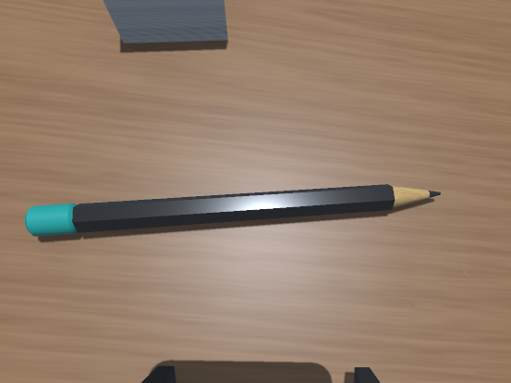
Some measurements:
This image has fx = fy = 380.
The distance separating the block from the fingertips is 127 millimeters.
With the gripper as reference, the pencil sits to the left.
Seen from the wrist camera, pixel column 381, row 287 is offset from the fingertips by 38 millimeters right.
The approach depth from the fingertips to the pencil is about 25 millimeters.
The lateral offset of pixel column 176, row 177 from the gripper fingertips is 33 millimeters left.
